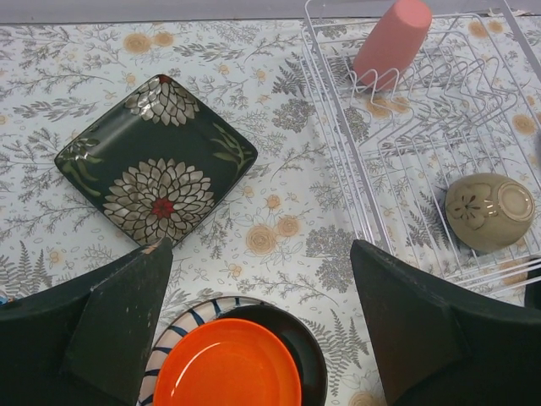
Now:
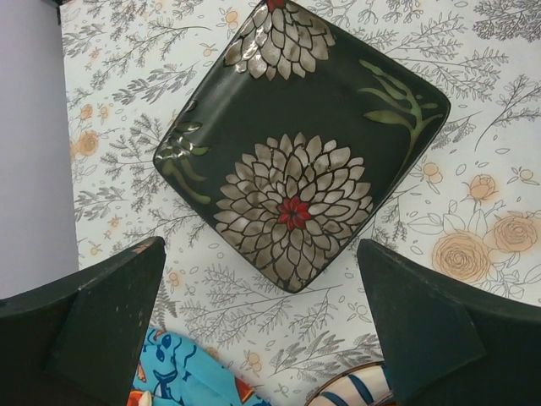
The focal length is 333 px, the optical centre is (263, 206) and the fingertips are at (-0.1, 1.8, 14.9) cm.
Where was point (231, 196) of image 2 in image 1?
[117, 194]
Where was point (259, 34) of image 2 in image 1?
[151, 94]
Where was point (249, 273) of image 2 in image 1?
[124, 250]
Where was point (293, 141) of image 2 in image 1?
[167, 163]
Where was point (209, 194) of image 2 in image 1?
[99, 190]
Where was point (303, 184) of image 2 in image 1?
[171, 190]
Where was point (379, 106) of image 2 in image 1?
[221, 150]
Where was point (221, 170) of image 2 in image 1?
[111, 175]
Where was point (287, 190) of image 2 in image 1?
[160, 193]
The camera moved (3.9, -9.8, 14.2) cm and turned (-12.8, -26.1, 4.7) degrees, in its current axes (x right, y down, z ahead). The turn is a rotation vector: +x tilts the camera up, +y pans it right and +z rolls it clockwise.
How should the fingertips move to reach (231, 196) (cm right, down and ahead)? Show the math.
Match in image 1: (117, 194)
Lens distortion: small
Without the rotation = (117, 194) rotated by (12.8, 26.1, -4.7) degrees = (272, 126)
Disparity in y = 126 - 196 = -70 px
Pixels from centre = 126 - 206 = -80 px
Depth = (focal length · move down - pixels from centre · move ahead) / disparity = (333 · (-9.8) - (-80) · 14.2) / (-70) = (-3263.4 - (-1136)) / (-70) = -2127.4 / (-70) = 30.4 cm
Right of the camera = (x - centre x) · depth / focal length = (231 - 263) · 30.4 / 333 = -2.9 cm
Down from the camera = (y - centre y) · depth / focal length = (196 - 206) · 30.4 / 333 = -0.9 cm
From the fingertips = (right, down, depth) - fingertips = (-2.9, -0.9, 30.4) - (-0.1, 1.8, 14.9) = (-2.8, -2.7, 15.5) cm
Between the fingers? no
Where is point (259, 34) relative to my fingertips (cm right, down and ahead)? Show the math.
Match in image 1: (151, 94)
Lens distortion: small, but the parallax is too slight for a reliable depth
Estimated depth ≈ 29.3 cm
Right of the camera ≈ -0.3 cm
Down from the camera ≈ -15.3 cm
From the fingertips = (right, down, depth) - fingertips = (-0.3, -15.3, 29.3) - (-0.1, 1.8, 14.9) = (-0.2, -17.1, 14.4) cm
Between the fingers? no
